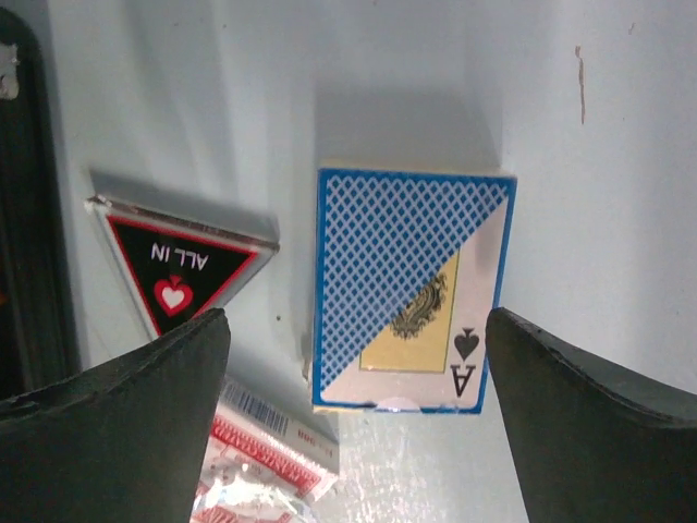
### Point to a blue card deck. Don't guess: give 'NOT_FOUND' if it isn't shown.
(411,286)

